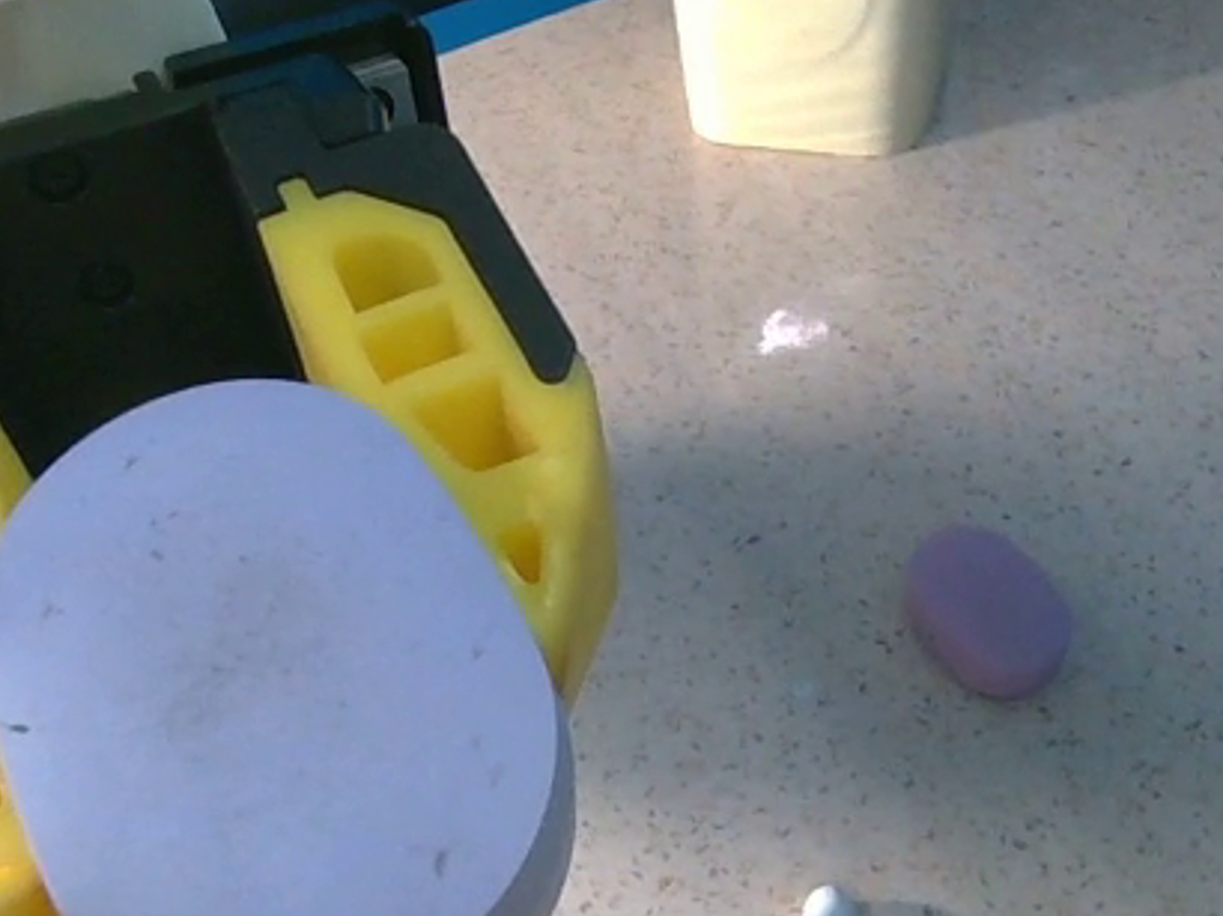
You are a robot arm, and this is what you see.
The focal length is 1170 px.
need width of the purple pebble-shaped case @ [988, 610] 6.0 cm
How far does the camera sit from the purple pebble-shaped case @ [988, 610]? 37.3 cm
